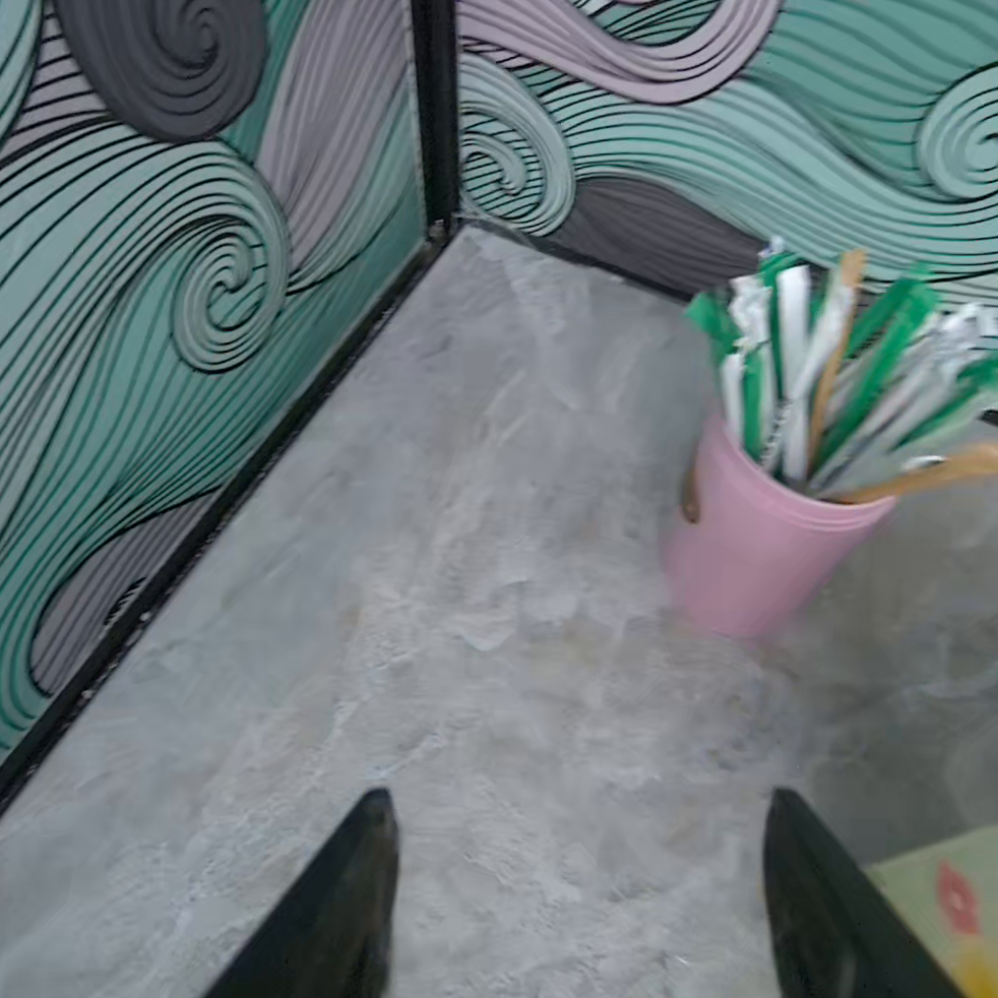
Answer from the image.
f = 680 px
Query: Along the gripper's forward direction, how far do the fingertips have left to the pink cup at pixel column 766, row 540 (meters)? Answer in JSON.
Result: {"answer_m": 0.237}
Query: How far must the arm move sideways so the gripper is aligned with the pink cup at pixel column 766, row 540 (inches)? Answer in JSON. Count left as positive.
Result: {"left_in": -3.9}
